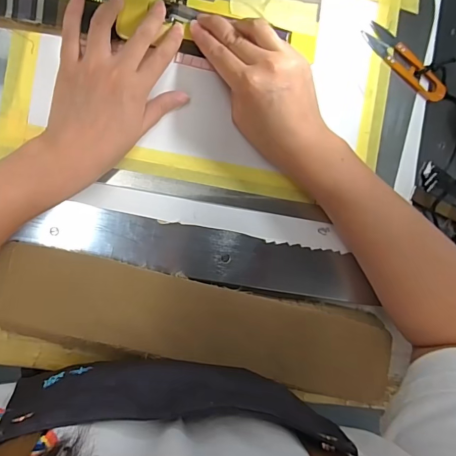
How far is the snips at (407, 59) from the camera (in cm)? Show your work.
Opposite edges: (369, 26), (446, 96)
Real span ≈ 10.6 cm
Apparent span = √((446 - 369)² + (96 - 26)²) = 104 px
Focal length ≈ 390 px
Distance from the camera = focal length · real span / apparent span = 390 · 10.6 / 104 = 39.8 cm
